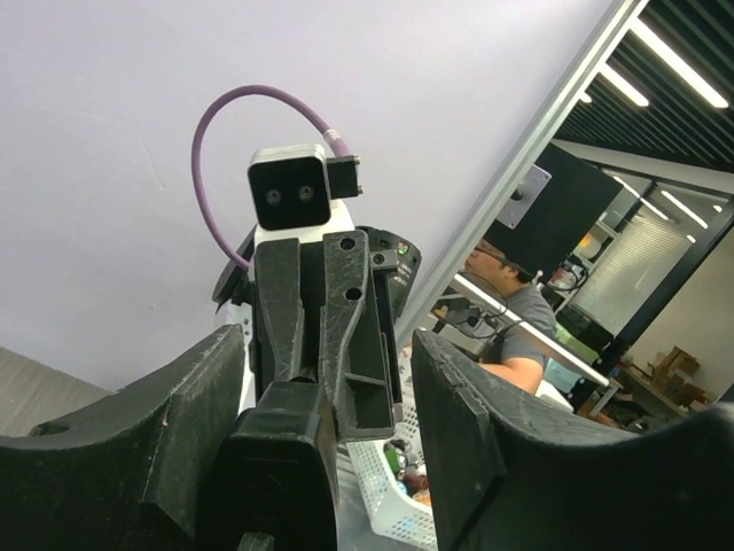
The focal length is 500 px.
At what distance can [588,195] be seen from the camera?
86.9 cm

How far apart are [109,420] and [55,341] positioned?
765 millimetres

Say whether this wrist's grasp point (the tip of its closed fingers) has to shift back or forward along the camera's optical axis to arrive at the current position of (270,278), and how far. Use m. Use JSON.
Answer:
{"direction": "forward", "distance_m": 0.092}

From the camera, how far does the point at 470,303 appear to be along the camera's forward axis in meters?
0.954

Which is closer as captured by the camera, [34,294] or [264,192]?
[264,192]

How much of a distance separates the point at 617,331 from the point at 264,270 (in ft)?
16.233

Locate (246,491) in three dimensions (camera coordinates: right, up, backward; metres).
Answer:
(-0.026, -0.047, -0.105)

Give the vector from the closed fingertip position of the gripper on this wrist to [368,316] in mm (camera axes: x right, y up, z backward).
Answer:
(13, -1, -93)

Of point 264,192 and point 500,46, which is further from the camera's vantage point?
point 500,46

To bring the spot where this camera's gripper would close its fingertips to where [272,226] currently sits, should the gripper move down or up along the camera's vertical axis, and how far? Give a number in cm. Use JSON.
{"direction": "up", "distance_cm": 4.7}

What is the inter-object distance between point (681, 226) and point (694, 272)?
44.6 cm

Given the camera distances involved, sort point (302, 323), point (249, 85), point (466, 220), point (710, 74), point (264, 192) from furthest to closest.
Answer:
point (710, 74)
point (466, 220)
point (249, 85)
point (264, 192)
point (302, 323)

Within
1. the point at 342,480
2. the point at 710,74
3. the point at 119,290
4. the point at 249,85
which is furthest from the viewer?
the point at 710,74

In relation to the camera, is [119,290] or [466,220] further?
[466,220]

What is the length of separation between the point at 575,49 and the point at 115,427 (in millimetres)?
822

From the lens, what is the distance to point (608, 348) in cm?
446.1

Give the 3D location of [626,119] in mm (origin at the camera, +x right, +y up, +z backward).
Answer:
(2385, 1434, -4702)

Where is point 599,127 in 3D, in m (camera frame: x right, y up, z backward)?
(2.436, 1.554, -5.361)

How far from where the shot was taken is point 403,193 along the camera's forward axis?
2.466 ft

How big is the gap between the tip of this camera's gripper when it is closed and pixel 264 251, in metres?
0.115

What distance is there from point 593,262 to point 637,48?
2362 mm

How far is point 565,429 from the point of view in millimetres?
75

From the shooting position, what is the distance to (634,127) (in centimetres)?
475.7

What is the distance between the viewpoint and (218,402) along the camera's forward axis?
116 mm

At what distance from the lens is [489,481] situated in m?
0.077

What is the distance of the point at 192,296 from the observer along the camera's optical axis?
73.4 centimetres

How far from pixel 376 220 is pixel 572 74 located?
1.136 ft
